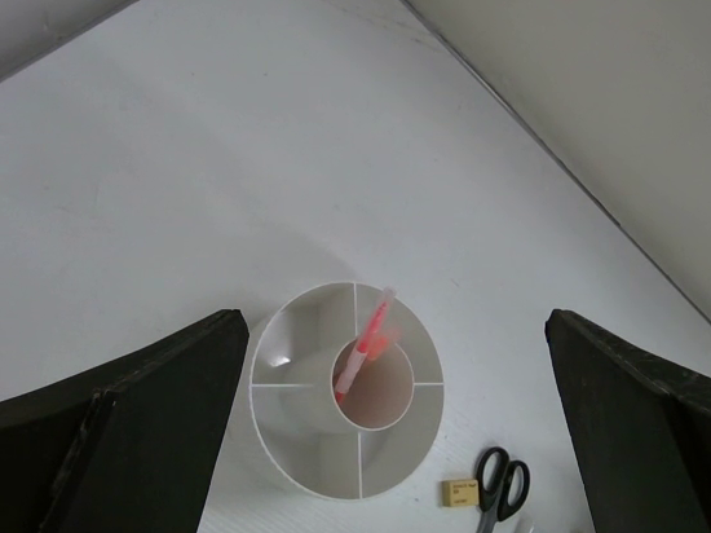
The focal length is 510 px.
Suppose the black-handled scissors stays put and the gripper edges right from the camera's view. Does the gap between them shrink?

Yes

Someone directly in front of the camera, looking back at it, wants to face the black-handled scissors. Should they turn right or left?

Left

